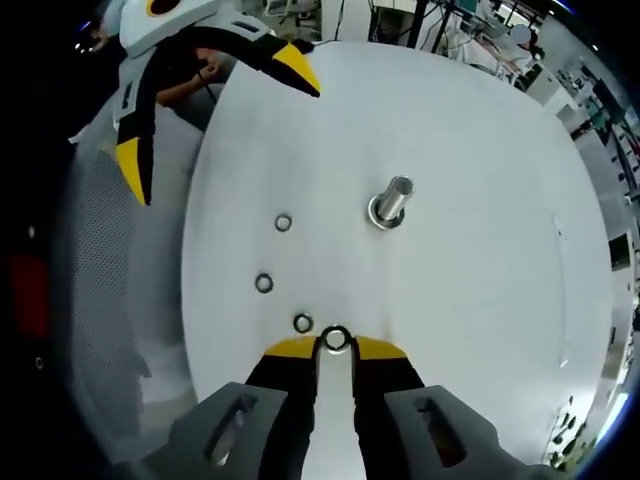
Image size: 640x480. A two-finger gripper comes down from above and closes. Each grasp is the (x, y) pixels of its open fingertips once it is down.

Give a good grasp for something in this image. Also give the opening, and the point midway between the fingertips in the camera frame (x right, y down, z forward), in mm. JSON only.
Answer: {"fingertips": [[371, 189], [412, 216]], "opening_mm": 42, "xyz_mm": [55, -36, 174]}

